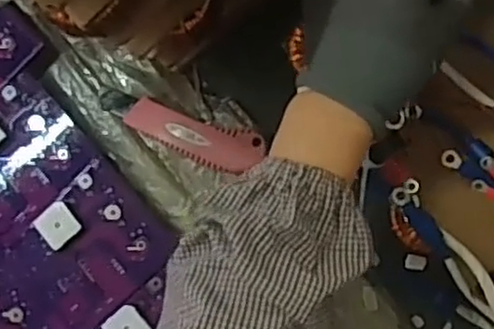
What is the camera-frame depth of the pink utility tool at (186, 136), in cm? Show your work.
Edges: (122, 115), (262, 160)
True size across the view ≈ 12.0 cm
Apparent size = sqrt((262 - 122)^2 + (160 - 115)^2) = 147 px
Focal length ≈ 700 px
Depth = focal length * true size / apparent size = 700 * 12.0 / 147 = 57.1 cm
